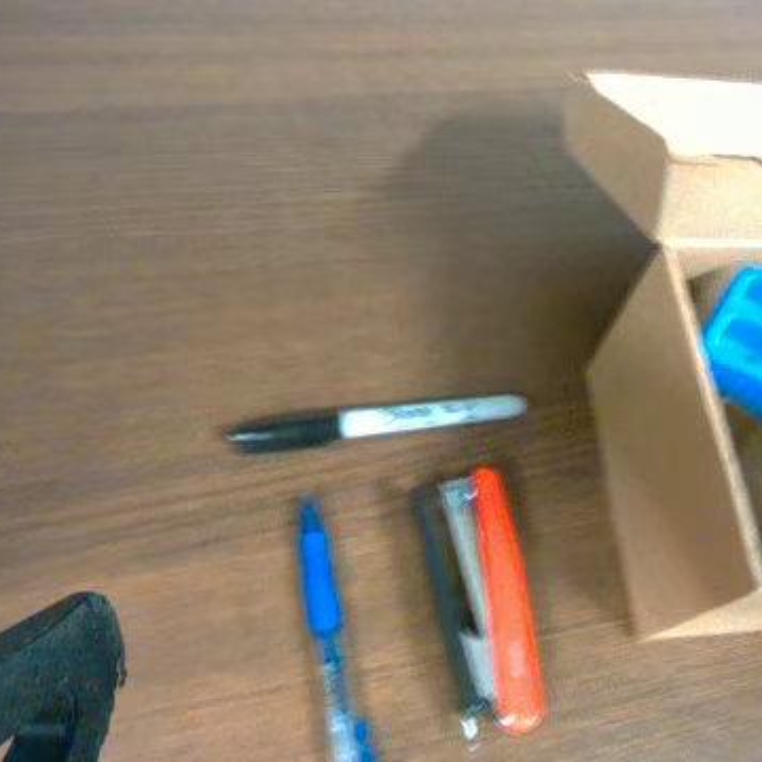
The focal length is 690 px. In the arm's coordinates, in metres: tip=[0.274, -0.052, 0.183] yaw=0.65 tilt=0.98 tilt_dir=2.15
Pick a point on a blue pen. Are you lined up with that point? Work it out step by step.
Blue pen: pixel (348, 729)
Where the gripper would land if lowered straight down: (398, 717)
Error right in the image ≈ -0.019 m
Error up in the image ≈ -0.004 m
Image right, in the arm's axes = (cos(yaw), sin(yaw)) = (cos(0.65), sin(0.65)) = (0.796, 0.605)
Image up, in the arm's axes = (-sin(yaw), cos(yaw)) = (-0.605, 0.796)
Move = error right * image right + error up * image up = -0.019 * (0.796, 0.605) + (-0.004) * (-0.605, 0.796) = (-0.013, -0.015) m
Target = tip + move = (0.274, -0.052) + (-0.013, -0.015) = (0.261, -0.067) m
Length of the move = sqrt((-0.013)^2 + (-0.015)^2) = 0.01985 m
Lined up (within 0.02 m)? 0.01985 < 0.02, so yes
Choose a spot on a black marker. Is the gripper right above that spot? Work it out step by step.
Black marker: pixel (301, 430)
Where the gripper would land if lowered straight down: (398, 717)
Error right in the image ≈ -0.050 m
Error up in the image ≈ 0.114 m
Image right, in the arm's axes = (cos(yaw), sin(yaw)) = (cos(0.65), sin(0.65)) = (0.796, 0.605)
Image up, in the arm's axes = (-sin(yaw), cos(yaw)) = (-0.605, 0.796)
Move = error right * image right + error up * image up = -0.050 * (0.796, 0.605) + 0.114 * (-0.605, 0.796) = (-0.109, 0.060) m
Target = tip + move = (0.274, -0.052) + (-0.109, 0.060) = (0.165, 0.008) m
Length of the move = sqrt((-0.109)^2 + 0.060^2) = 0.124 m
Lined up (within 0.02 m)? 0.124 >= 0.02, so no
